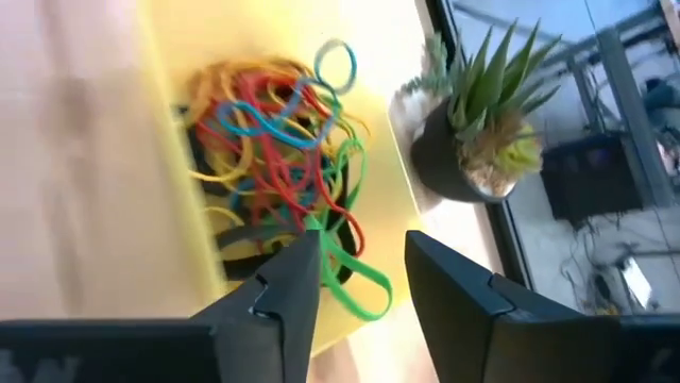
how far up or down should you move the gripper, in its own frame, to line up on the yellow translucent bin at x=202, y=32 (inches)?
2.8 up
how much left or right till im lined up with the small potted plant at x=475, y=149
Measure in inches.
3.6 right
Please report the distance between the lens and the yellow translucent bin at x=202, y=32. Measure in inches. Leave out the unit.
8.8
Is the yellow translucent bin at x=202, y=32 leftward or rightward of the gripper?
left
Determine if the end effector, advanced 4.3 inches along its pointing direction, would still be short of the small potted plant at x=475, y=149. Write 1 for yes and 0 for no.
1
